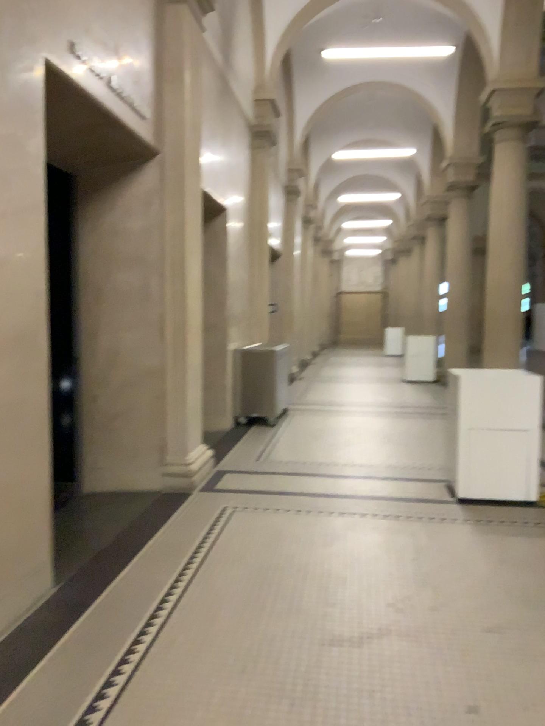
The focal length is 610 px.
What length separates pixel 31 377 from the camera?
2.99 meters

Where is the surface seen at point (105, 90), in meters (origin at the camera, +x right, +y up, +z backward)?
(-1.04, 1.66, -3.76)

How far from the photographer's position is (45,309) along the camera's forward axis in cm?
312

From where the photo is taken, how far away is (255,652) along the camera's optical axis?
104 inches

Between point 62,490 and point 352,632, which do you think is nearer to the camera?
point 352,632

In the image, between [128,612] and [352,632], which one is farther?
[128,612]

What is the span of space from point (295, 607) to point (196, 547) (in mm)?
977

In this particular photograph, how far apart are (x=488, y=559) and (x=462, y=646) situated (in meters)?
1.09

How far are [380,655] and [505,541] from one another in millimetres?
1711

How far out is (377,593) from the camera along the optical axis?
10.6ft

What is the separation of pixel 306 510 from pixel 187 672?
2163mm

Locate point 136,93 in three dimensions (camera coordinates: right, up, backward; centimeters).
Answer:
(-97, 189, -431)

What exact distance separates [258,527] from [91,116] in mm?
2899

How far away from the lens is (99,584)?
10.9ft

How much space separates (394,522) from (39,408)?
258 centimetres

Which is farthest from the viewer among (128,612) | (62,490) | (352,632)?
(62,490)

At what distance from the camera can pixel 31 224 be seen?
2.93 meters

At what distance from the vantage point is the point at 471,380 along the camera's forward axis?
4500 mm

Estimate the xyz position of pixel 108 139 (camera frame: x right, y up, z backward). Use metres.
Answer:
(-1.14, 1.53, -4.22)

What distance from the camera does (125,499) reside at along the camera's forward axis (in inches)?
191

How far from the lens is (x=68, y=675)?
8.12 feet

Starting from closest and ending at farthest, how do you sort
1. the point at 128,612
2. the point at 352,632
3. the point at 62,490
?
the point at 352,632 < the point at 128,612 < the point at 62,490
